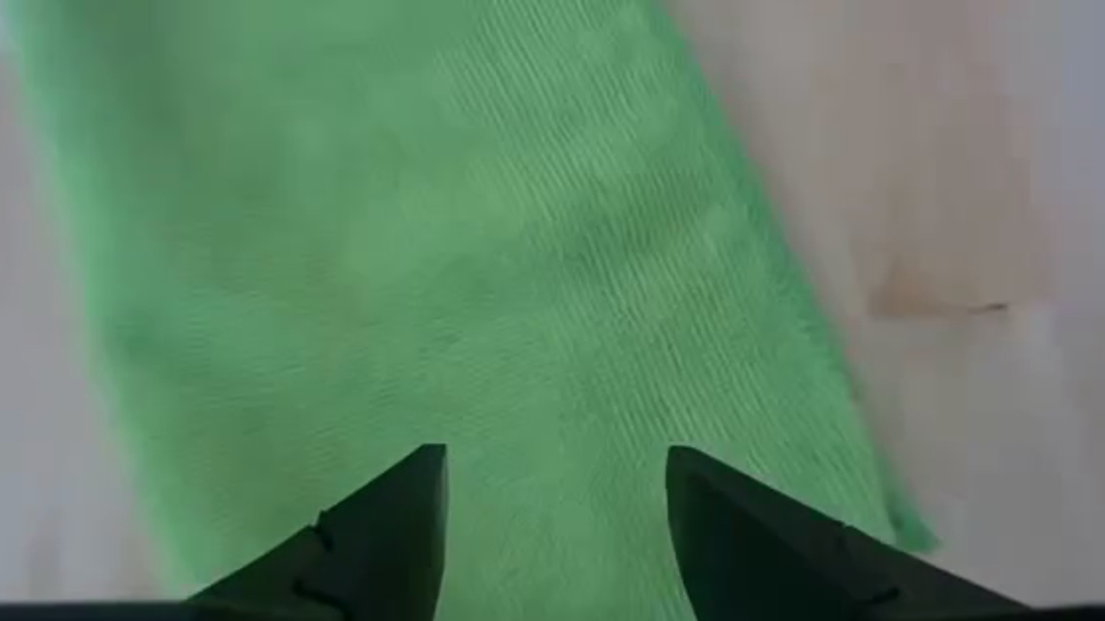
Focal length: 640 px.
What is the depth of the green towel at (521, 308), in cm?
14.5
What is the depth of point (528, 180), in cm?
15.1
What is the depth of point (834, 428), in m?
0.141
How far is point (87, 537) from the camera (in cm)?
13.4
